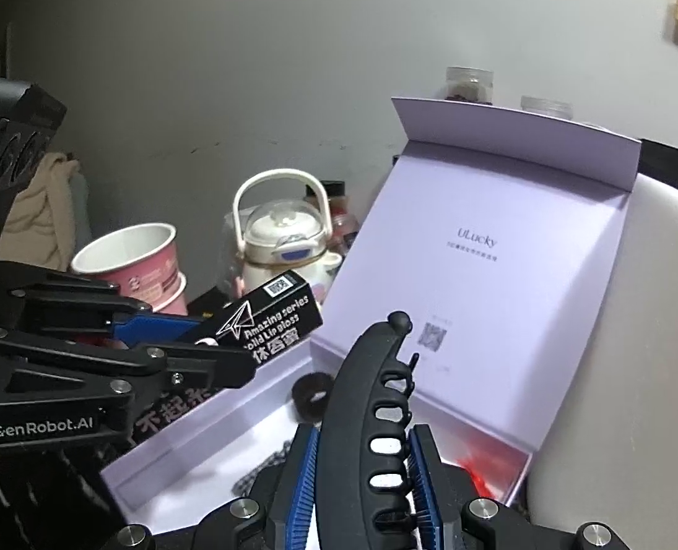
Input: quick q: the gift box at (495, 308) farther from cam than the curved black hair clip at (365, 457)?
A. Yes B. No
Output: A
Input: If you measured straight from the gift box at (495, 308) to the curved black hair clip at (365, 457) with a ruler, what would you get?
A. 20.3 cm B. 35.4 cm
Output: A
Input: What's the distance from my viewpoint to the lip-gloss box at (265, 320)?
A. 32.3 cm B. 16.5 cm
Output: B
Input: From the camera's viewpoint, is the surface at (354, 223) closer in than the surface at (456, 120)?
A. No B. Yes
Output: A
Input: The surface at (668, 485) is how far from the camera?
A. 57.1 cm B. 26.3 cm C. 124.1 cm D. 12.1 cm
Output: D
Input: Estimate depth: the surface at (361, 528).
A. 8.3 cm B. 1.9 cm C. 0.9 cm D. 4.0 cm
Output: A
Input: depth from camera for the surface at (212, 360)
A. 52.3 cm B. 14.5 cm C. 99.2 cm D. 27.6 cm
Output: B
